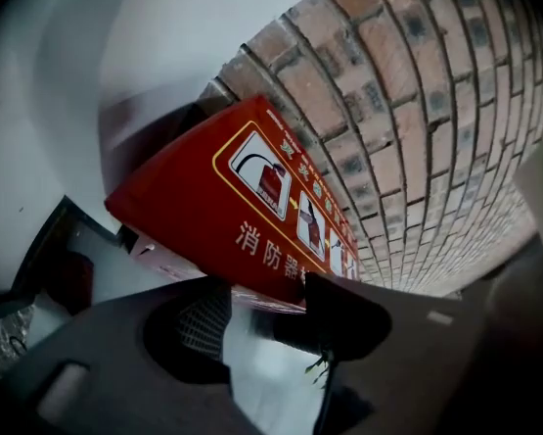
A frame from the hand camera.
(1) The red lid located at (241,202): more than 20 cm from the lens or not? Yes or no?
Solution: no
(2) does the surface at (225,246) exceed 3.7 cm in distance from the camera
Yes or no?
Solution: yes
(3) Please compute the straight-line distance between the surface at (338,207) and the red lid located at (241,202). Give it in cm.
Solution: 21.8 cm
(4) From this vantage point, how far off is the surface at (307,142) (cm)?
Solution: 21.9 cm
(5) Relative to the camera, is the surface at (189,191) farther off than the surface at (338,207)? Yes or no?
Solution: no
